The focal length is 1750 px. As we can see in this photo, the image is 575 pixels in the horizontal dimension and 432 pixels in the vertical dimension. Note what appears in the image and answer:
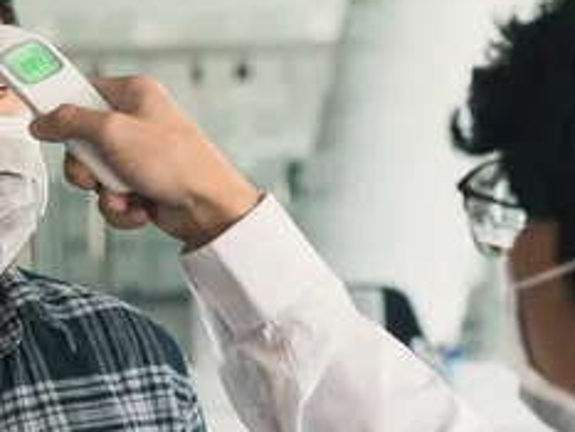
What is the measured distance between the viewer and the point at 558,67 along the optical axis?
964 millimetres

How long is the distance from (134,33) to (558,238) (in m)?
3.47

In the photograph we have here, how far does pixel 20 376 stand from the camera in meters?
1.41

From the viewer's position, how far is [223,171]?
123cm

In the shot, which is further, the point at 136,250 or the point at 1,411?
the point at 136,250

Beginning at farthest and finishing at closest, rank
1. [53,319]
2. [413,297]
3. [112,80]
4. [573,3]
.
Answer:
[413,297], [53,319], [112,80], [573,3]

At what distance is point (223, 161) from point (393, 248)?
10.4ft

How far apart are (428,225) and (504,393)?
1210 millimetres

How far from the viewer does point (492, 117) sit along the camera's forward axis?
1.01m

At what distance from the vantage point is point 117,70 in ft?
14.5

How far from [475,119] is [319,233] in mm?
3404

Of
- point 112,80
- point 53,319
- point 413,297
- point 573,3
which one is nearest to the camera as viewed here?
point 573,3

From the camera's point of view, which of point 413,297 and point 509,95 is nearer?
point 509,95

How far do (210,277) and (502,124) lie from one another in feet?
0.99

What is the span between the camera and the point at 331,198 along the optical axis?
4.43 m

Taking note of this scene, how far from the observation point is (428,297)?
4386mm

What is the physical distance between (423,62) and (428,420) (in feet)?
10.2

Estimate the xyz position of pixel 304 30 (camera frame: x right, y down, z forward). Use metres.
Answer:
(0.04, -0.46, 4.39)

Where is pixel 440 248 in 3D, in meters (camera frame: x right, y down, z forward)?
(0.38, 0.08, 4.38)

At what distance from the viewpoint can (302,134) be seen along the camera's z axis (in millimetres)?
4444

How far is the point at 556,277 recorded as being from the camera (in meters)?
1.00

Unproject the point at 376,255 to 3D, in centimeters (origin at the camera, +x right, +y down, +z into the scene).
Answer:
(22, 10, 439)

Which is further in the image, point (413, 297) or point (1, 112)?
point (413, 297)
